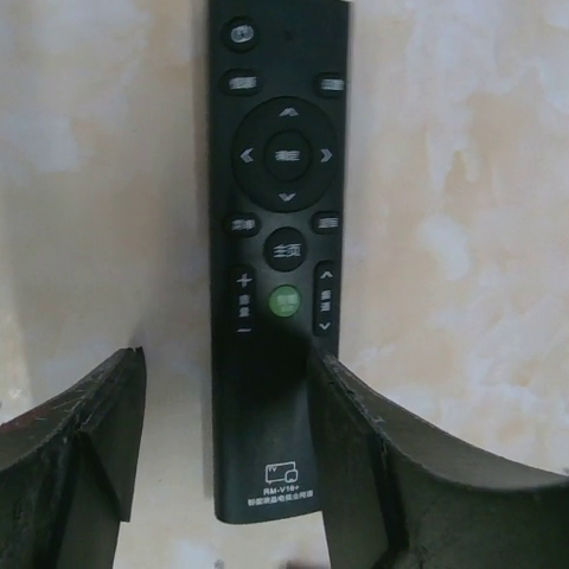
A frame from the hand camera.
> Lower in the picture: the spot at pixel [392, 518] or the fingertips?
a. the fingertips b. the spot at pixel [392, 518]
b
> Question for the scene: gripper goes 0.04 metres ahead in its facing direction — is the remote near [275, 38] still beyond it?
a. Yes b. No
a
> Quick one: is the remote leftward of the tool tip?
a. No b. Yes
a
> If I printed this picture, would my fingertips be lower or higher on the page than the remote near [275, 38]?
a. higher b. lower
b
